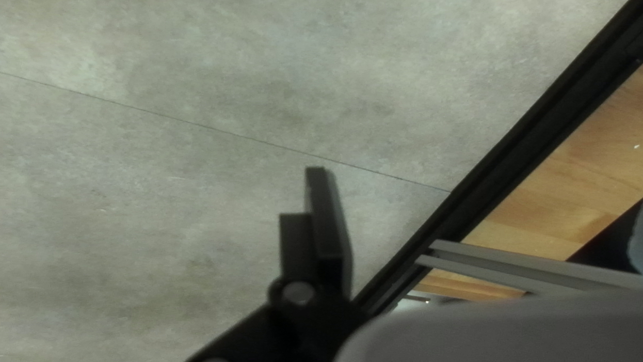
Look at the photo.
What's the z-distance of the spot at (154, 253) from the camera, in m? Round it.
0.38 metres
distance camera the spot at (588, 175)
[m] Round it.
0.40 metres
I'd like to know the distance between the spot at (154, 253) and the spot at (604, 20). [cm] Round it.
30 centimetres
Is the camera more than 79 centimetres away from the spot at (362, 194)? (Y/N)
N
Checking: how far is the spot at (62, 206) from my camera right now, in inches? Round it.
13 inches
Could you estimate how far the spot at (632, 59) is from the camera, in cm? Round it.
30 centimetres
